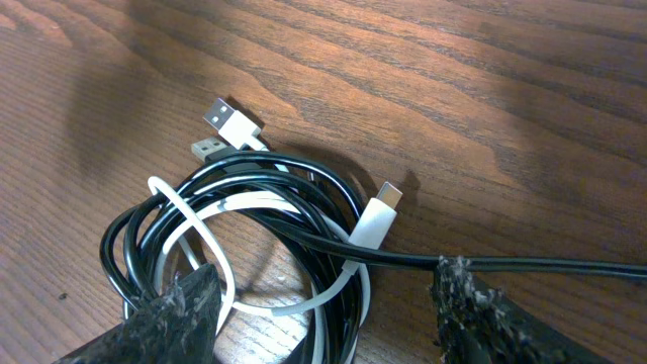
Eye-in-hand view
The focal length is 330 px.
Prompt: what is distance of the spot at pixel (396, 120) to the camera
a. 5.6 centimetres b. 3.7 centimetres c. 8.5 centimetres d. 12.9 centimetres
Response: d

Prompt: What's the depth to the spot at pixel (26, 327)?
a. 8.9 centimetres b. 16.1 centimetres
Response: b

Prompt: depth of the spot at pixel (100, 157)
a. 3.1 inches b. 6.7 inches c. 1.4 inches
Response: b

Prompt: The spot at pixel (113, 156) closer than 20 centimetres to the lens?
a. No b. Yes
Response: b

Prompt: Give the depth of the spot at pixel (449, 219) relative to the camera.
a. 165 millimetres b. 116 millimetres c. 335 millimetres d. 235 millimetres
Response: b

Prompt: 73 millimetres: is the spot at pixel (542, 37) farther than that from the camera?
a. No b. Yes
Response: b

